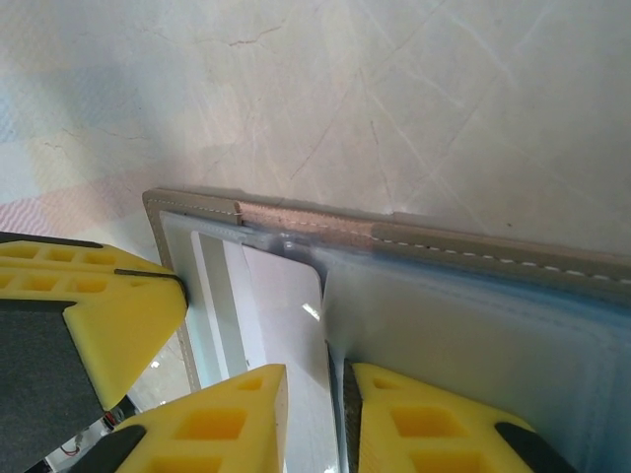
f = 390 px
Query: I want to know how far the spot at pixel column 18, row 93 is from the camera. [cm] No need to be exact.
Result: Depth: 21 centimetres.
Query: Would you say the spot at pixel column 237, row 249 or the spot at pixel column 313, row 41 is farther from the camera?
Result: The spot at pixel column 237, row 249 is the farther one.
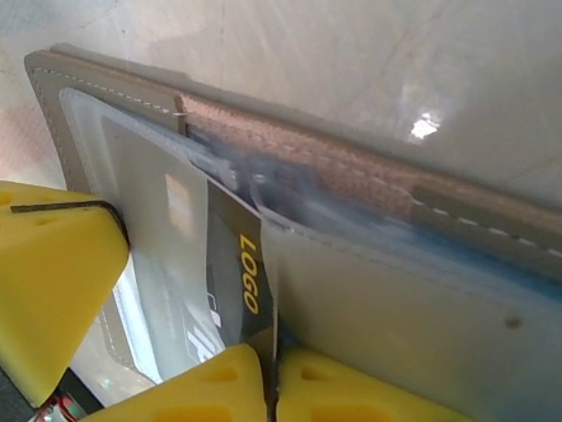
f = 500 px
Query: I want to know how far the spot at pixel column 299, row 242 is from the camera. [cm] No need to be exact.
Result: Depth: 7 centimetres.
Query: Would you say the spot at pixel column 209, row 289 or the spot at pixel column 282, row 43 is farther from the camera?
Result: The spot at pixel column 209, row 289 is the farther one.
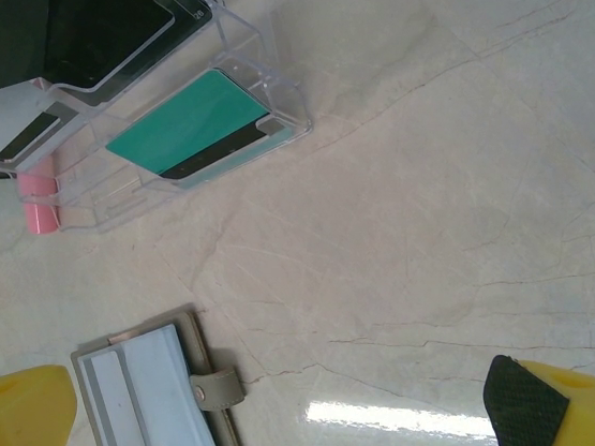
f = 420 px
Query: I want to know how far the spot at pixel column 428, row 211 is from the camera. [cm] No need to be exact.
Result: Depth: 19 centimetres.
Query: Would you say the spot at pixel column 163, row 307 or the spot at pixel column 460, row 195 is farther from the camera?
Result: The spot at pixel column 163, row 307 is the farther one.
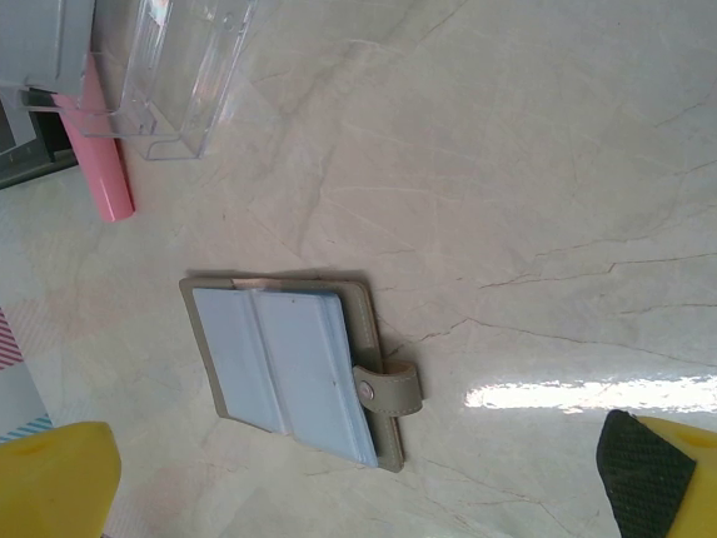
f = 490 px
Query: I want to know how far the spot at pixel column 597, row 509 is from the camera. [cm] No need to be exact.
Result: Depth: 20 centimetres.
Query: Would you say the spot at pixel column 21, row 499 or the spot at pixel column 434, row 463 is farther from the camera?
Result: The spot at pixel column 434, row 463 is the farther one.
